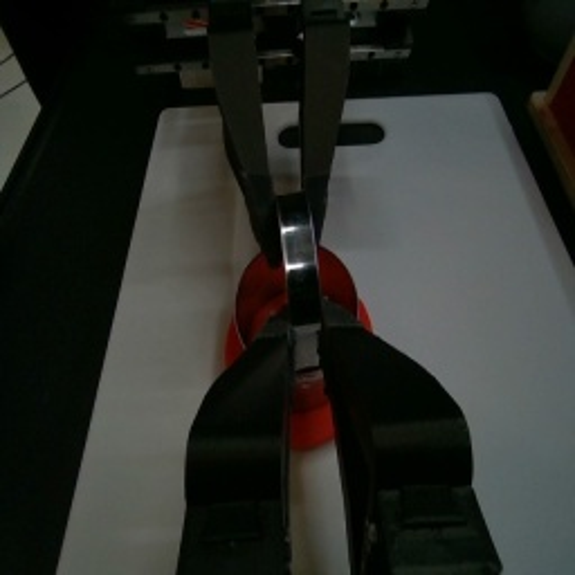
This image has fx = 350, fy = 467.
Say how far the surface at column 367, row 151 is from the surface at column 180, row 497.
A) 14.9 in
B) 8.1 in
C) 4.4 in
B)
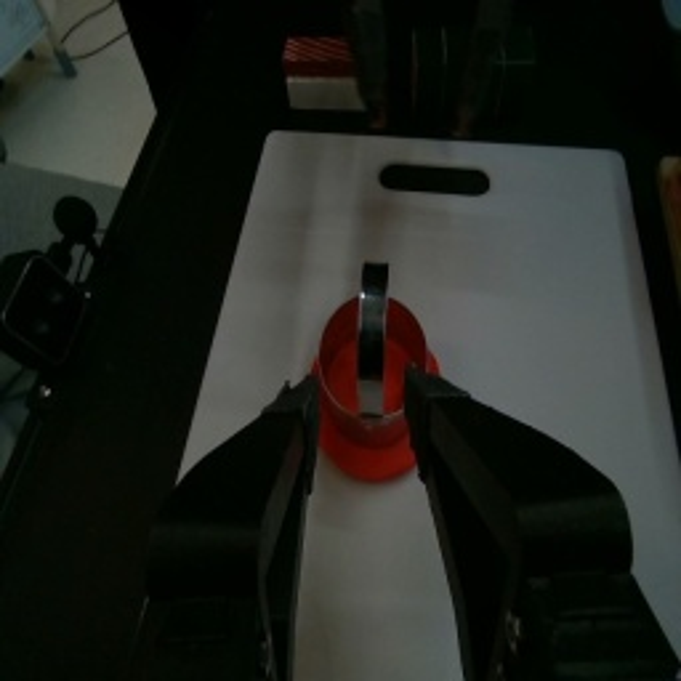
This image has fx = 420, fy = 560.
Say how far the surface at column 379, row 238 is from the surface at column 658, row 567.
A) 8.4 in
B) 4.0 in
A)
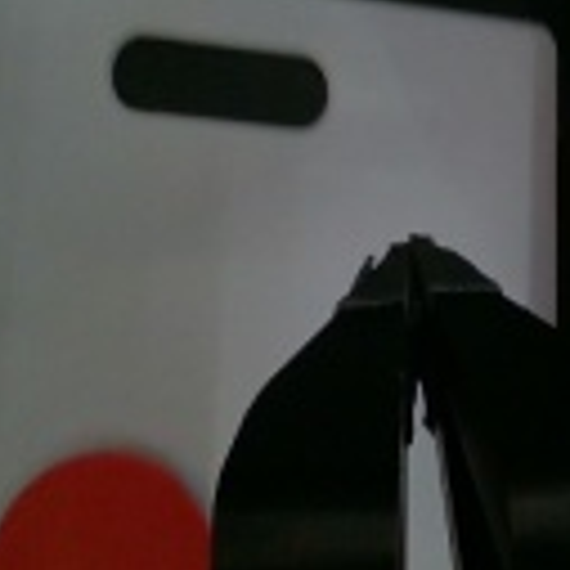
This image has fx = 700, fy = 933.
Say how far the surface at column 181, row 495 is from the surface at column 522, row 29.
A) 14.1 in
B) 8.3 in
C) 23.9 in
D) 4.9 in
B)
